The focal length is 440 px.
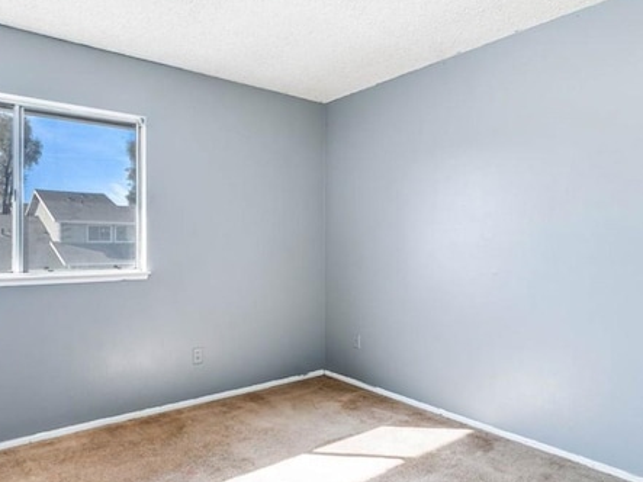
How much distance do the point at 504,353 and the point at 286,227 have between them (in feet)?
6.19

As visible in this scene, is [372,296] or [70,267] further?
[372,296]

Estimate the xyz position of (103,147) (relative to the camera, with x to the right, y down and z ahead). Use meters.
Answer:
(-1.48, -0.64, 2.87)

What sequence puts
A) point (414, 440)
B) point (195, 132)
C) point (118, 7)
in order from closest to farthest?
point (118, 7) < point (414, 440) < point (195, 132)

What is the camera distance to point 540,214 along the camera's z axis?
270 centimetres

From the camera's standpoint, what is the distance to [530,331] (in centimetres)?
274

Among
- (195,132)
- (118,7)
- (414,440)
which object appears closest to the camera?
(118,7)

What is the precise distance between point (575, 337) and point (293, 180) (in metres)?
2.32

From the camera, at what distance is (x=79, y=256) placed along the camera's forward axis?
274 centimetres

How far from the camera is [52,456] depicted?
230 cm

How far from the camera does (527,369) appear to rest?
274cm

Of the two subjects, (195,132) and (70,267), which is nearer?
(70,267)

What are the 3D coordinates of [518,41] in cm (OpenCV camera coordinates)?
(117, -120, 278)

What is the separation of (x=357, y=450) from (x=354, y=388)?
1077 millimetres

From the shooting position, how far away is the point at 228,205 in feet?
11.1

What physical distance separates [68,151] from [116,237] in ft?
2.07

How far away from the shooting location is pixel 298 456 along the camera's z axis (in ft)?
7.99

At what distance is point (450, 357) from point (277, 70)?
7.82ft

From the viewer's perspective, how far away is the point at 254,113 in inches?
140

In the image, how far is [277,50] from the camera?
2901mm

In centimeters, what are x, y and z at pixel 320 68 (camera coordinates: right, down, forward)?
(-2, -126, 325)

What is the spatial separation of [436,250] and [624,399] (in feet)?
4.34

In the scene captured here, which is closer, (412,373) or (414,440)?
(414,440)
